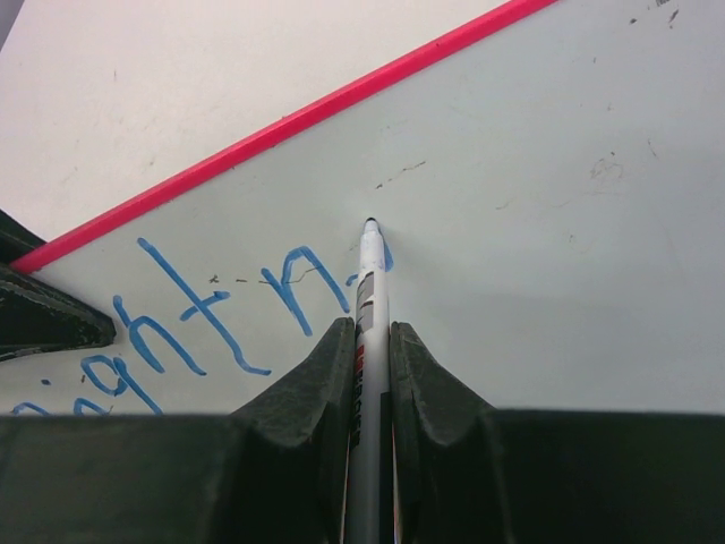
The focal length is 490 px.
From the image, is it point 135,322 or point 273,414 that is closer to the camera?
point 273,414

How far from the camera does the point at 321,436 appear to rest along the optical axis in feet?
0.216

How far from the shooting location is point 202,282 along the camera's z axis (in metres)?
0.187

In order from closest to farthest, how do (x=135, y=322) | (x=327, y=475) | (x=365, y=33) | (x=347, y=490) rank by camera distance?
(x=327, y=475) → (x=347, y=490) → (x=135, y=322) → (x=365, y=33)

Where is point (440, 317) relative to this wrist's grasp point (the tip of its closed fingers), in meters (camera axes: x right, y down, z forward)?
(0.030, 0.001, 0.055)

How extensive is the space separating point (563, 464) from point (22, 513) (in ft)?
0.107

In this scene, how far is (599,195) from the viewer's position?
181 mm

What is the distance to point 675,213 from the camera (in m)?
0.187

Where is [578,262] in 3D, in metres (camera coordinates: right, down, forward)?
(0.087, -0.004, 0.195)

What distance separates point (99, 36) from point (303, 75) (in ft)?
0.941

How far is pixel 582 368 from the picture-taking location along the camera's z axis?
22.6 centimetres

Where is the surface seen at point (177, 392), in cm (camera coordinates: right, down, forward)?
(-7.9, 5.1, 21.2)

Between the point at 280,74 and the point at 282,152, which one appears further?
the point at 280,74

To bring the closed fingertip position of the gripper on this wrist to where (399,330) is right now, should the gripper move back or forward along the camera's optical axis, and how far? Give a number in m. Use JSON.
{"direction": "back", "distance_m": 0.020}

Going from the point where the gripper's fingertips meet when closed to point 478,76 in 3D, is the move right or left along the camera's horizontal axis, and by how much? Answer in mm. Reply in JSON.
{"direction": "right", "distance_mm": 35}

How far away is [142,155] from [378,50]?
0.266 m

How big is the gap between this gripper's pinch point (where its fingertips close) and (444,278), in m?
0.056

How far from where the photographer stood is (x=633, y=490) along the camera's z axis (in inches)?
1.14

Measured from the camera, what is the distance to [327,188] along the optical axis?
171 mm

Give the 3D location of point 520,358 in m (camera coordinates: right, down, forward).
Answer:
(0.071, 0.039, 0.219)

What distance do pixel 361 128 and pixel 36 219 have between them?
0.512 metres

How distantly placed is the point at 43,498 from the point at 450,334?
189mm

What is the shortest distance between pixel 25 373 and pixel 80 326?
0.042 metres

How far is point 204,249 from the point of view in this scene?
18.0 centimetres

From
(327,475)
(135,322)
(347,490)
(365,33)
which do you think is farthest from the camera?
(365,33)

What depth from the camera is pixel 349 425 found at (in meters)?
0.099

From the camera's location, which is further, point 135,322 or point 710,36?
point 135,322
